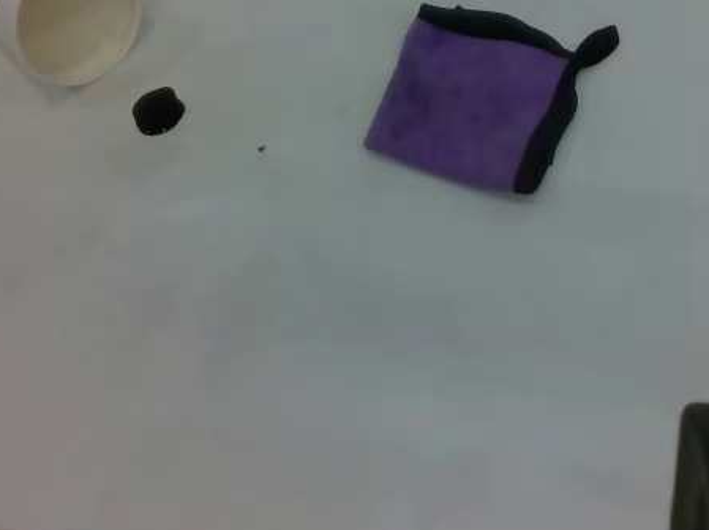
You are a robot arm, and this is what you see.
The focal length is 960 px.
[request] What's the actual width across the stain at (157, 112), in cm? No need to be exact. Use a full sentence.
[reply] The stain at (157, 112) is roughly 3 cm across.
